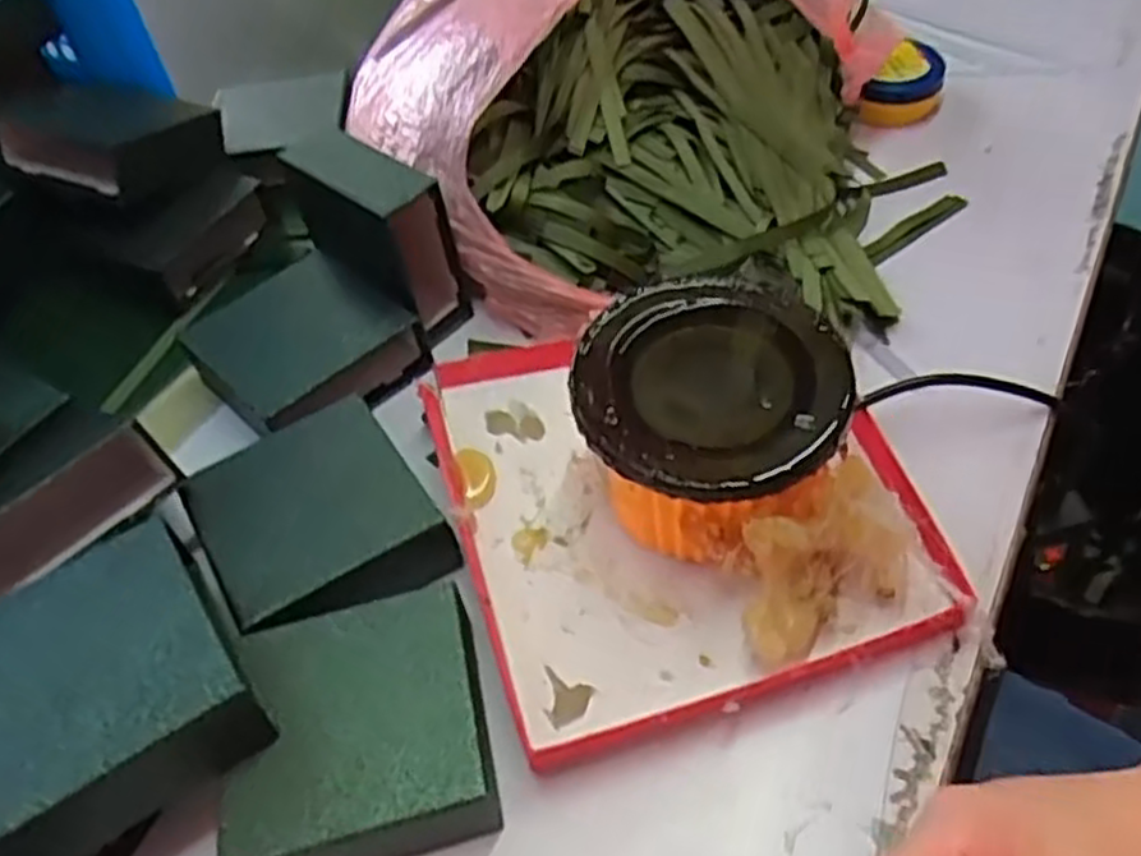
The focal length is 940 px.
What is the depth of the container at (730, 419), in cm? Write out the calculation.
Endpoints: (570, 405), (857, 405)
Real size: about 12.5 cm
Apparent size = 857 - 570 = 287 px
Depth = focal length * real size / apparent size = 940 * 12.5 / 287 = 40.9 cm
